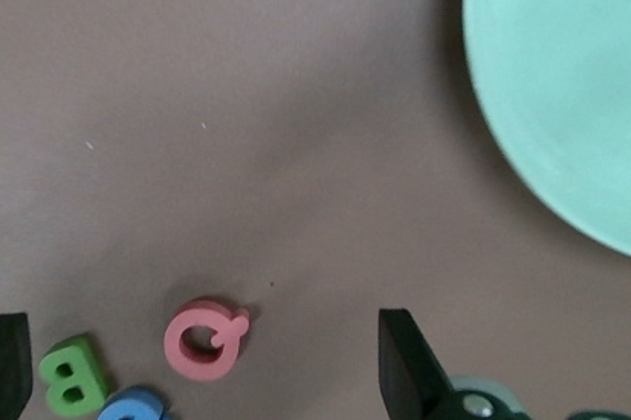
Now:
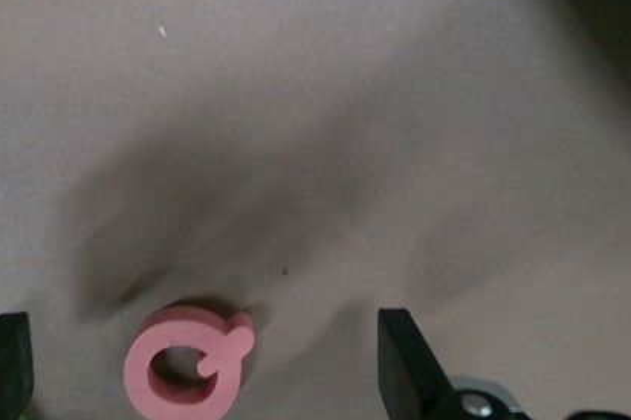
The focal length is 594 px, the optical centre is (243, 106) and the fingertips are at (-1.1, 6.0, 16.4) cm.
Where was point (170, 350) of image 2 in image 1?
[194, 328]
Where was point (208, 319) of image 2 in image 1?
[220, 310]
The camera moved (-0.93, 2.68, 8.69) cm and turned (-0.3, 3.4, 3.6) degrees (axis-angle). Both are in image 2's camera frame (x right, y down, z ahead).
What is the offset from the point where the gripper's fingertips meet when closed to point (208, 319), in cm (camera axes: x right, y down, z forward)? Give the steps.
Same point in image 1: (220, 310)
Lens distortion: small, but there's too little parallax to triangulate reliably
Estimated depth ~ 16.2 cm
Right of the camera = (x - centre x) * depth / focal length = (208 - 243) * 16.2 / 594 = -1.0 cm
Down from the camera = (y - centre y) * depth / focal length = (319 - 106) * 16.2 / 594 = 5.8 cm
Offset = (right, down, depth) - fingertips = (-1.0, 5.8, 16.2) - (-1.1, 6.0, 16.4) = (0.1, -0.2, -0.2) cm
Between the fingers? yes
